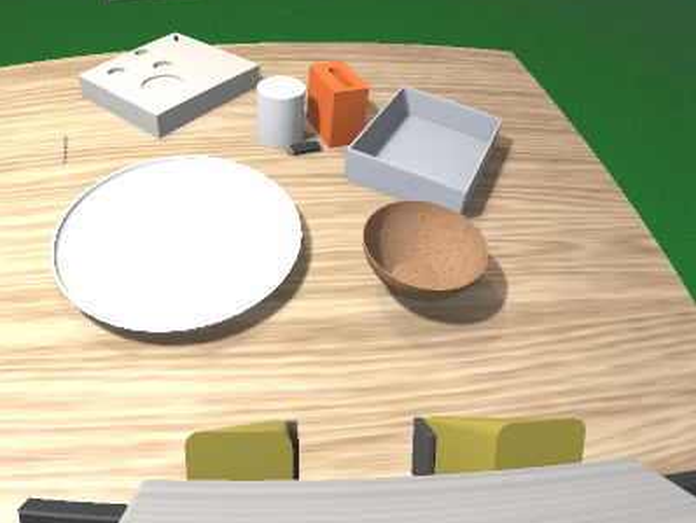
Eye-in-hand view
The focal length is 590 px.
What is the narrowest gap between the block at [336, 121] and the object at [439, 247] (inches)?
6
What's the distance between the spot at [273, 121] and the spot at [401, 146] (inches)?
6
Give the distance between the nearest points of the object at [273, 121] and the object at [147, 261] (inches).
3
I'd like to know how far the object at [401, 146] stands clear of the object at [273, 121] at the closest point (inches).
3
